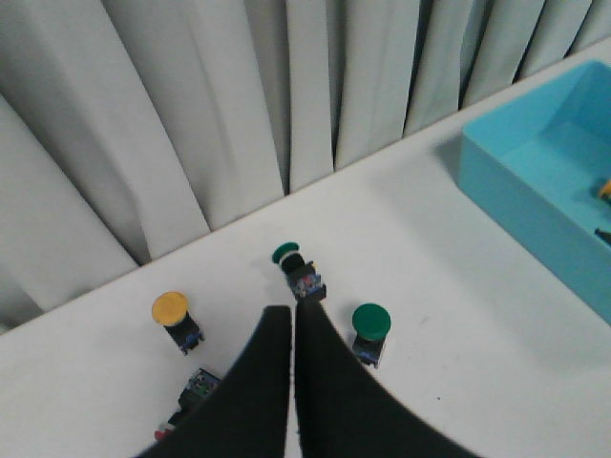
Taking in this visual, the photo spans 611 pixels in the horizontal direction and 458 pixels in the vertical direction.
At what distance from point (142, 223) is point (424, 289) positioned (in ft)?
1.135

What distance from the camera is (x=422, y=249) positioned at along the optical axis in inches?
23.56

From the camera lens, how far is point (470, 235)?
1.983 ft

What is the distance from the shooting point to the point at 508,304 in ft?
1.776

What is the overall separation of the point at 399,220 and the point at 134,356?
1.209 feet

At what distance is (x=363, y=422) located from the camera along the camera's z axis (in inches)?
2.71

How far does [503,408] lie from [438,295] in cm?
13.5

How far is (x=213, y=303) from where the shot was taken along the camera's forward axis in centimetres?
57.7

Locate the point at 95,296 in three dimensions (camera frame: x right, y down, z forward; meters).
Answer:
(-0.266, 0.112, 0.597)

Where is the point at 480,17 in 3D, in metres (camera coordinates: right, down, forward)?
(0.239, -0.260, 0.645)

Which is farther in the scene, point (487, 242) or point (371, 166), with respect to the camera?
point (371, 166)

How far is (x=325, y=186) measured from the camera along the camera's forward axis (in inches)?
26.73

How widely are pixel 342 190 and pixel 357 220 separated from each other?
59 mm

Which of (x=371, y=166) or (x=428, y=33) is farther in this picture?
(x=371, y=166)

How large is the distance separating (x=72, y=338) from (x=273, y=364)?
0.565 metres

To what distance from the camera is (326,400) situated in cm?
7.5

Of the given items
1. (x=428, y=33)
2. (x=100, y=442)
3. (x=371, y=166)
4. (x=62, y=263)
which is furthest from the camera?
(x=371, y=166)

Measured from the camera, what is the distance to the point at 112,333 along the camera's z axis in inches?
22.18

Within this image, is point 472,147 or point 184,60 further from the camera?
point 472,147

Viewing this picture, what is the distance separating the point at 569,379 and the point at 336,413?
1.677 ft

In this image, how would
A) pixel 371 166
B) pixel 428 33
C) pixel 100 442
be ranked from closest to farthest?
pixel 100 442
pixel 428 33
pixel 371 166

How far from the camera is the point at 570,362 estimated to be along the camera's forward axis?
0.495 metres

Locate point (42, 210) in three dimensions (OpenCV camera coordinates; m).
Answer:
(-0.266, 0.003, 0.476)
